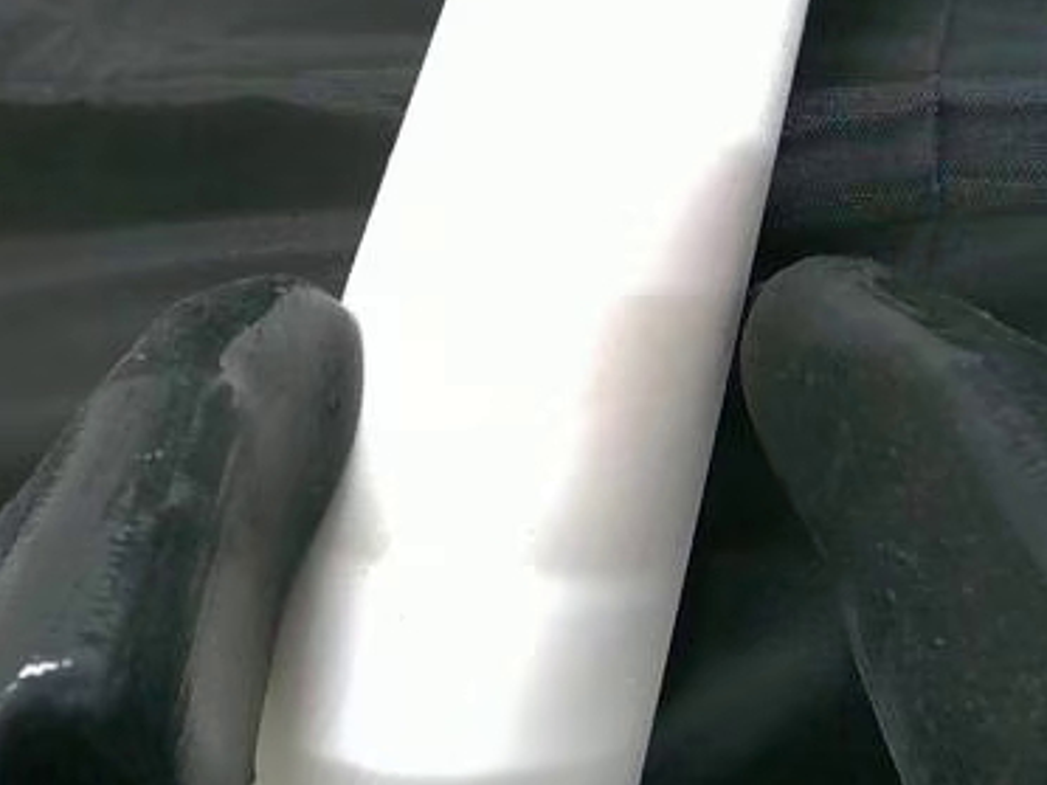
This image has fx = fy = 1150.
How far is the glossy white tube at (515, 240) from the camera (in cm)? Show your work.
Real size ≈ 3.6 cm
Edges: (374, 212), (741, 286)
Apparent size = √((741 - 374)² + (286 - 212)²) = 374 px
Depth = focal length × real size / apparent size = 1150 × 3.6 / 374 = 11.1 cm
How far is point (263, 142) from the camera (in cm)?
14.4
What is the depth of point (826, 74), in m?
0.122
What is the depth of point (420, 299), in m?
0.106
